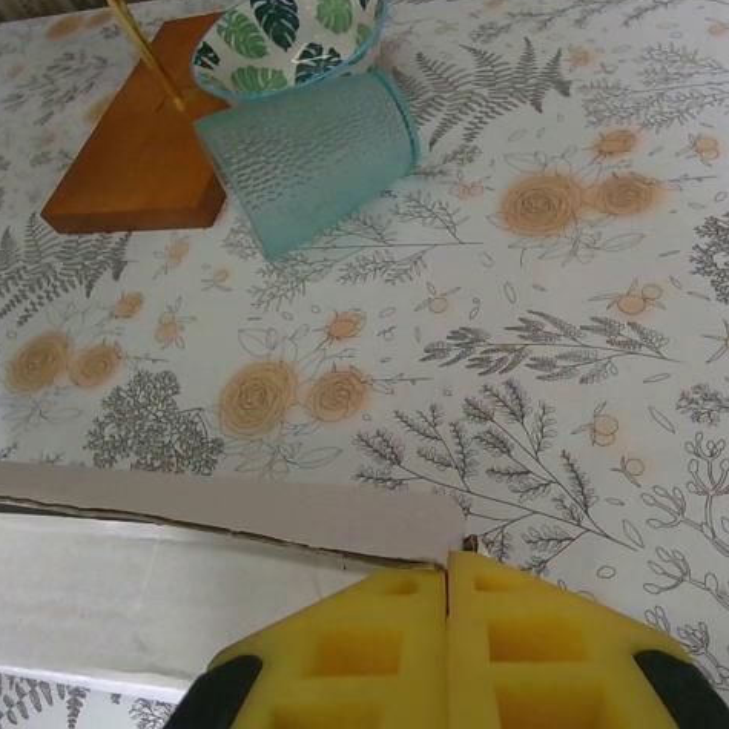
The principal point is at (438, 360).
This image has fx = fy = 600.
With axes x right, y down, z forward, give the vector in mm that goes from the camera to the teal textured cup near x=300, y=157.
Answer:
(-66, -96, 283)
